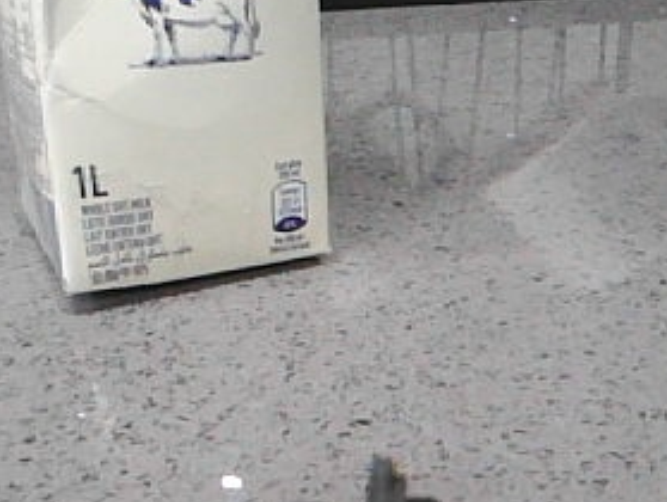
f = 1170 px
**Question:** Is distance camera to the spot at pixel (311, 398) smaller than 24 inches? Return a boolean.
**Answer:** true

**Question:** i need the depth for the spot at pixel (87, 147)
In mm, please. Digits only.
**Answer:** 291

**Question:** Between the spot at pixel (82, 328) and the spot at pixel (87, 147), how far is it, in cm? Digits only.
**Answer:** 4.7

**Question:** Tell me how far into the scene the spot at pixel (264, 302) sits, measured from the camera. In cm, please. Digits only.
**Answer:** 31.1

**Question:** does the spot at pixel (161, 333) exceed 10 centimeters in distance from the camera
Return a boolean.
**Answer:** true

